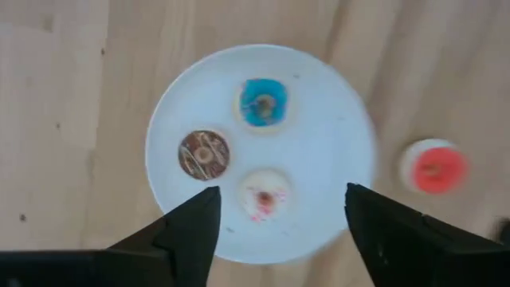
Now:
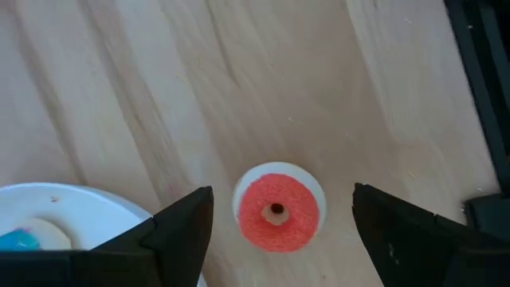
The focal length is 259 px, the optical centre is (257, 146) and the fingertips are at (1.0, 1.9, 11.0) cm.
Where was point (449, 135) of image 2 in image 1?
out of view
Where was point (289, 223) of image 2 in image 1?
[439, 176]
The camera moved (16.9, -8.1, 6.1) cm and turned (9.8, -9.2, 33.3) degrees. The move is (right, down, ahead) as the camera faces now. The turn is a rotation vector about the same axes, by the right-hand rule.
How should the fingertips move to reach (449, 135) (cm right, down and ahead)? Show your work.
Match in image 1: out of view, so can't triangulate
Estimated depth: about 14.4 cm
Right of the camera = (x - centre x) * depth / focal length = (449 - 257) * 14.4 / 259 = 10.7 cm
Down from the camera = (y - centre y) * depth / focal length = (135 - 146) * 14.4 / 259 = -0.6 cm
Offset = (right, down, depth) - fingertips = (10.7, -0.6, 14.4) - (1.0, 1.9, 11.0) = (9.7, -2.5, 3.4) cm
Between the fingers? no
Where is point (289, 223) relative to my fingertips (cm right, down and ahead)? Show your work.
Match in image 1: (439, 176)
Lens distortion: small
Corrected for the turn = (439, 176) rotated by (-9.8, 9.2, -33.3) degrees = (505, 92)
Disparity in x = 505 - 289 = 216 px
Pixels from centre = 505 - 257 = 248 px
Depth = (focal length * move right - pixels from centre * move ahead) / disparity = (259 * 16.9 - 248 * 6.1) / 216 = (4377.1 - 1512.8) / 216 = 2864.3 / 216 = 13.3 cm
Right of the camera = (x - centre x) * depth / focal length = (289 - 257) * 13.3 / 259 = 1.6 cm
Down from the camera = (y - centre y) * depth / focal length = (223 - 146) * 13.3 / 259 = 4.0 cm
Offset = (right, down, depth) - fingertips = (1.6, 4.0, 13.3) - (1.0, 1.9, 11.0) = (0.6, 2.1, 2.3) cm
Between the fingers? no
